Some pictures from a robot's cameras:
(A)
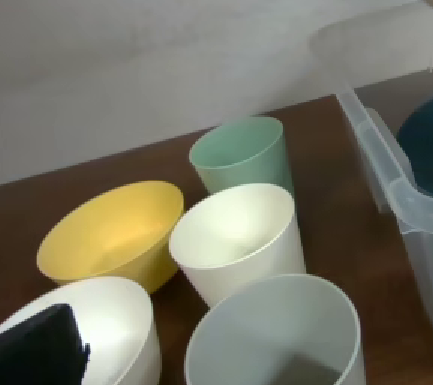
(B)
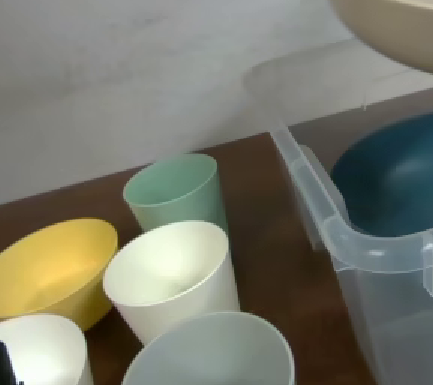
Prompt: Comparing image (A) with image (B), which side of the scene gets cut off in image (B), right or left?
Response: left

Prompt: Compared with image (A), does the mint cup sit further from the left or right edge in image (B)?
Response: right

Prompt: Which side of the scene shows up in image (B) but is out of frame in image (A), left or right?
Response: right

